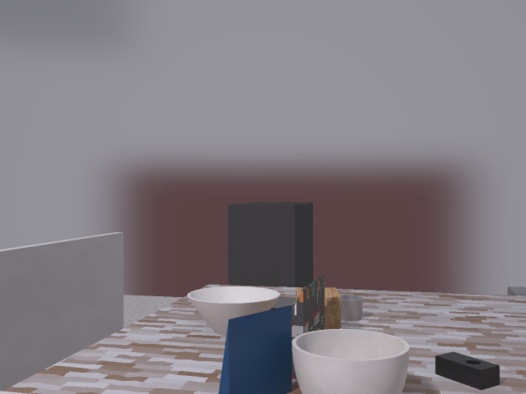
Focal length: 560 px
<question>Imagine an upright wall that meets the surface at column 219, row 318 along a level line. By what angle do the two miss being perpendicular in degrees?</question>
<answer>53°</answer>
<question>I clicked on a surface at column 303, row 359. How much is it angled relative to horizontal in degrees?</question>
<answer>87°</answer>
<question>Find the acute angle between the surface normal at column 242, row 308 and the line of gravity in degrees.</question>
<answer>57°</answer>
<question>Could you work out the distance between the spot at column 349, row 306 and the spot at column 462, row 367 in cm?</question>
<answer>29.5cm</answer>
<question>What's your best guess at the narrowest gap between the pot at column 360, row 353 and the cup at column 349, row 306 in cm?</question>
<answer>29.4cm</answer>
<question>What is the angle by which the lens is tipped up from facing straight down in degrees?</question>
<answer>89°</answer>
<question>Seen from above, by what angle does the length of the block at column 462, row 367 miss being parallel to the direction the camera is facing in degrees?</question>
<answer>31°</answer>
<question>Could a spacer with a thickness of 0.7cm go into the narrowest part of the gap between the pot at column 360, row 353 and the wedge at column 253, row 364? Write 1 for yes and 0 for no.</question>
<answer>1</answer>
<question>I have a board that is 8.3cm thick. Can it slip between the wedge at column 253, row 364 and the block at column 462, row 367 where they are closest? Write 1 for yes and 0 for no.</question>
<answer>1</answer>
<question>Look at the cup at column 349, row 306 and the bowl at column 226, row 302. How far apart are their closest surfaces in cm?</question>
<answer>11.0cm</answer>
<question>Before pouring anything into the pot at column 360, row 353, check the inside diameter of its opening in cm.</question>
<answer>10.4cm</answer>
